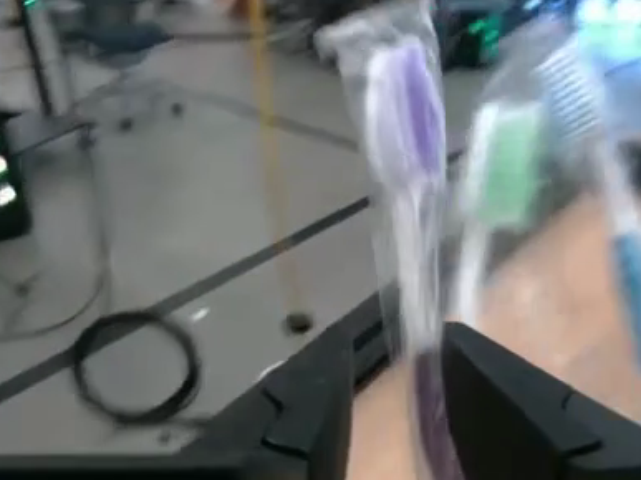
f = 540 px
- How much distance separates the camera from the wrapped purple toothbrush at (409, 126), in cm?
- ~11 centimeters
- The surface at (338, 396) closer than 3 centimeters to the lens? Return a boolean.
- false
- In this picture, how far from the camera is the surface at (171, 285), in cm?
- ~180 centimeters
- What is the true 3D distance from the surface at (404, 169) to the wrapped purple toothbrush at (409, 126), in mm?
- ~9 millimeters
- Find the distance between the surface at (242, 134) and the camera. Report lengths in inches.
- ~120 inches
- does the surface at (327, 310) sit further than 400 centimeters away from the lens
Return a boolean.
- false
